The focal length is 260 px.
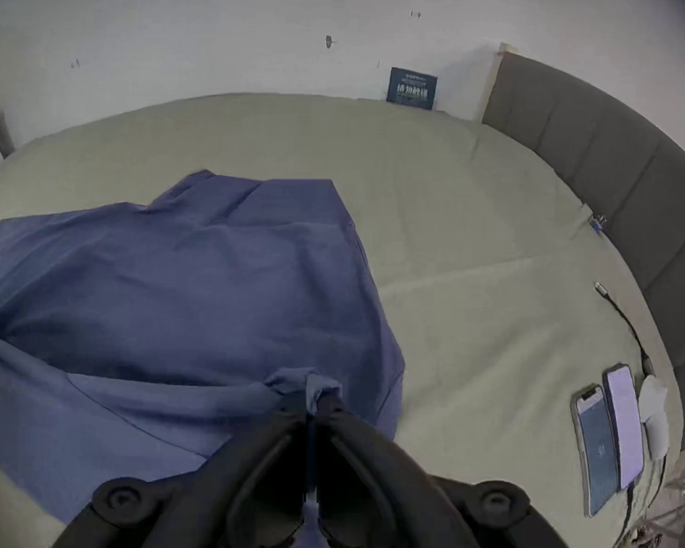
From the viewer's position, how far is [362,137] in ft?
1.510

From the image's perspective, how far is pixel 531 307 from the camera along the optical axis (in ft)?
0.814

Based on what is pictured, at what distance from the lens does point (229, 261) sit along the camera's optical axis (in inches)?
8.52

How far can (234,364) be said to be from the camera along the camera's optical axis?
0.168 m

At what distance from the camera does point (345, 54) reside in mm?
677

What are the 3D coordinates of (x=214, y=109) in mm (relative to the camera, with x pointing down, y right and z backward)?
(-438, -325, -551)

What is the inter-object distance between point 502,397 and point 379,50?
0.974 m

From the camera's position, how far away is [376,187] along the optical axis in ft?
1.114

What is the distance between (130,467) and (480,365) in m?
0.283

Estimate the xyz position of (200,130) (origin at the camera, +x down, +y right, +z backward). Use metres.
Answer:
(-0.294, -0.281, -0.434)

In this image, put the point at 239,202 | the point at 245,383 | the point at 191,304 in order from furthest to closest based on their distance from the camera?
the point at 239,202 > the point at 191,304 > the point at 245,383

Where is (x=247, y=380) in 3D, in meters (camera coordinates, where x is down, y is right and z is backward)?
(0.073, -0.064, -0.163)

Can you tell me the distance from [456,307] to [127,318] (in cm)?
29.6

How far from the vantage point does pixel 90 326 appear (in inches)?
6.16

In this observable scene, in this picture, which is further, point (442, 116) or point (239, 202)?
point (442, 116)

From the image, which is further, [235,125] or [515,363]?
[235,125]

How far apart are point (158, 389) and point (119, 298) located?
0.104 meters

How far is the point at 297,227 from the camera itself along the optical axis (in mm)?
246

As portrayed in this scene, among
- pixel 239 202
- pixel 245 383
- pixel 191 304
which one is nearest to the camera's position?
pixel 245 383

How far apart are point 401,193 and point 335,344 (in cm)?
23.3

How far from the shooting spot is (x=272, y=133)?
43.3 centimetres

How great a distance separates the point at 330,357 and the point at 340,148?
1.157 ft

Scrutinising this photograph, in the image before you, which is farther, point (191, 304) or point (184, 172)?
point (184, 172)
